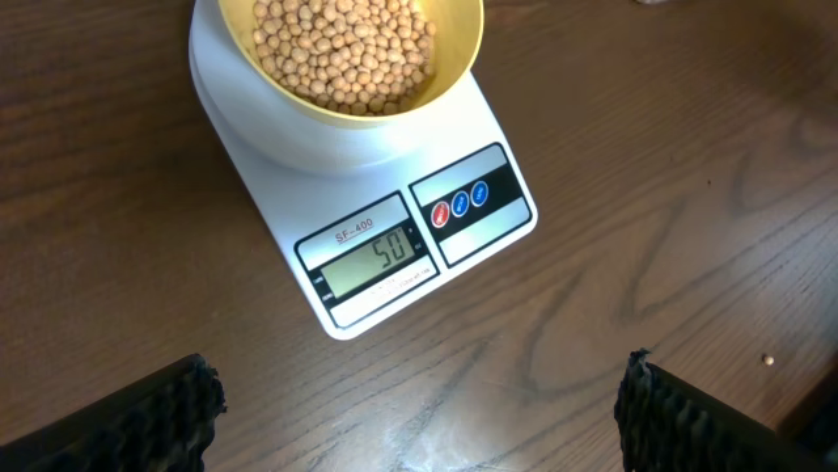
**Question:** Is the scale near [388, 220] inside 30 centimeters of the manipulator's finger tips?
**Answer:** Yes.

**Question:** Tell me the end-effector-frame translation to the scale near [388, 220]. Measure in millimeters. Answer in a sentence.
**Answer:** The gripper should go 19 millimeters left, 27 millimeters down and 152 millimeters forward.

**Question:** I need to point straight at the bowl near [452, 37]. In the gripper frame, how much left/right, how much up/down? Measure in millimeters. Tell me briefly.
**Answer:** Move the gripper 16 millimeters right and 68 millimeters up.

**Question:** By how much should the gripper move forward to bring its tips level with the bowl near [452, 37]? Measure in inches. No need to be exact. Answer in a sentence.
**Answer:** The approach depth from the fingertips to the bowl near [452, 37] is about 7 inches.

